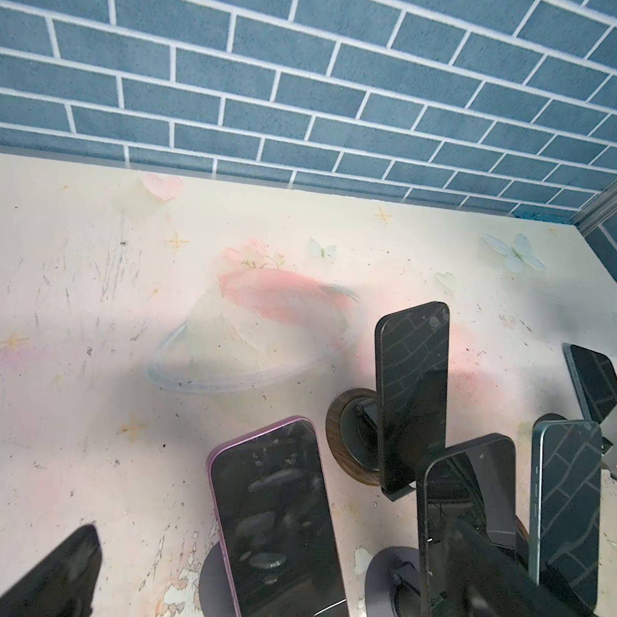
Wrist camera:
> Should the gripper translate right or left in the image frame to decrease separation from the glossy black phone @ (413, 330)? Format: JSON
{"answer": "right"}
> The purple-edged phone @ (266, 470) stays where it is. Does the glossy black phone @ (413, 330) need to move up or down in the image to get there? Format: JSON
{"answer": "down"}
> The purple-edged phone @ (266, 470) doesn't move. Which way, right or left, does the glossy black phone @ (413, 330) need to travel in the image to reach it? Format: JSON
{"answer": "left"}
